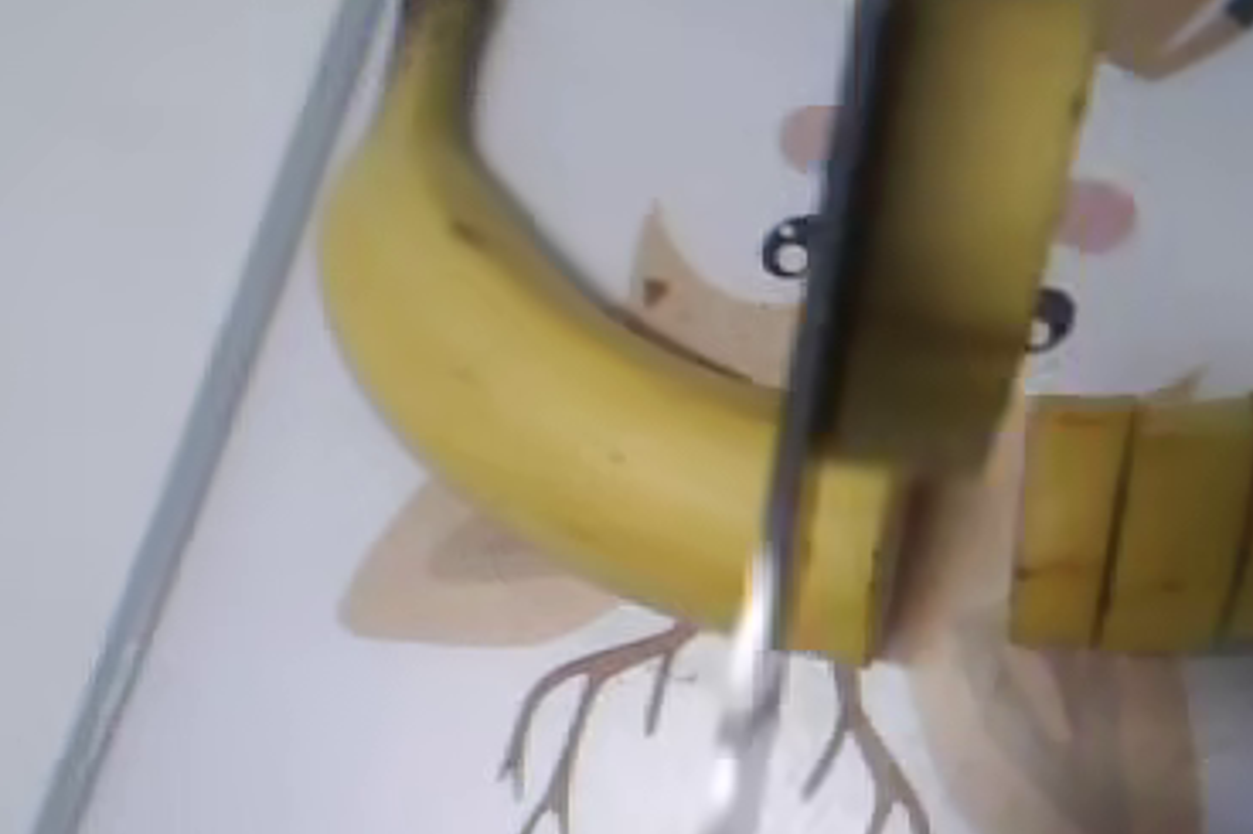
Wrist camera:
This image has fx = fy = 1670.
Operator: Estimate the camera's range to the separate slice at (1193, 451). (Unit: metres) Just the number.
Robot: 0.203
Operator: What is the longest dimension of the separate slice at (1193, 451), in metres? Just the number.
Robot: 0.031
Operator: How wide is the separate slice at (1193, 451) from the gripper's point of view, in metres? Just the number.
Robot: 0.015
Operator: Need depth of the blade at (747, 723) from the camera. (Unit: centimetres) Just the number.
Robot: 25.1
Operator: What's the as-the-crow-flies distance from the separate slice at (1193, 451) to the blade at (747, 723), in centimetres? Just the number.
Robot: 7.8
